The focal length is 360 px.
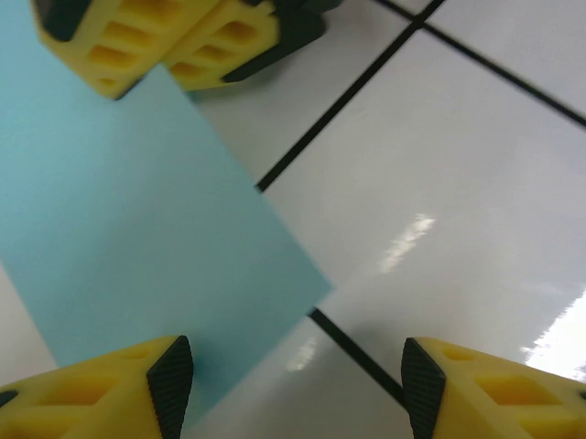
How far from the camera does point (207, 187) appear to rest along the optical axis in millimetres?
100

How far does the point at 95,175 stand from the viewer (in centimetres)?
11.2

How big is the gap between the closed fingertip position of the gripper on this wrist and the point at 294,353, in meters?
0.01

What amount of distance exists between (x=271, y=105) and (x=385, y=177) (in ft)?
0.16

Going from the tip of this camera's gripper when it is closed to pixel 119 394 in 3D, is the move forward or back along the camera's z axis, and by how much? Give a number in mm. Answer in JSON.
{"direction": "back", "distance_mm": 30}

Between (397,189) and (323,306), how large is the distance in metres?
0.04

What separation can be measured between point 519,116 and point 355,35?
62mm

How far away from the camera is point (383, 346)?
0.10 meters

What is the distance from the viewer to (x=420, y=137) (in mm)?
118

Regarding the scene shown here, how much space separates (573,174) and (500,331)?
5.3 centimetres

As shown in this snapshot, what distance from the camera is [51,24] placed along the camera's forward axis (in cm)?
7.3

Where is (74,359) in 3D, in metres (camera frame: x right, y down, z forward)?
(-0.068, 0.044, 0.113)

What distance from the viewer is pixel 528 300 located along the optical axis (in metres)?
0.10

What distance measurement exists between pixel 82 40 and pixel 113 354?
0.07m

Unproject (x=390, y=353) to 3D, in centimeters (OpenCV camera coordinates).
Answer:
(2.9, 3.8, 10.4)

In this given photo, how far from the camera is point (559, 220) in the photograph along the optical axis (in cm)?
10.6

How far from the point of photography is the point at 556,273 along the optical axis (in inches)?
4.04

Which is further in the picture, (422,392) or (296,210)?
(296,210)

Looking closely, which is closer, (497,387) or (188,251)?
(497,387)

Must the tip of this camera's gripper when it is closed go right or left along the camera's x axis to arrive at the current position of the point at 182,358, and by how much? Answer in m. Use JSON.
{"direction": "left", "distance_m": 0.028}

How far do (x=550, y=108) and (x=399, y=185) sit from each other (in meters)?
0.05

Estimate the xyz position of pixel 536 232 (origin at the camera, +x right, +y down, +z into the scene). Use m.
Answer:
(0.072, 0.003, 0.106)

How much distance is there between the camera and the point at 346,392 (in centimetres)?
10.3

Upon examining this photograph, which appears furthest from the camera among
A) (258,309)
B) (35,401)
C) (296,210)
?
(296,210)

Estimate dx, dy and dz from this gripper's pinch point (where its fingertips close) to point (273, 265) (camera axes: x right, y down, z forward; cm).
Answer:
(-0.6, -2.3, 0.1)

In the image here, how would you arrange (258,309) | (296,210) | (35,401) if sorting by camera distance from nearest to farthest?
(35,401), (258,309), (296,210)

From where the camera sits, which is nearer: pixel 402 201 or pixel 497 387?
pixel 497 387
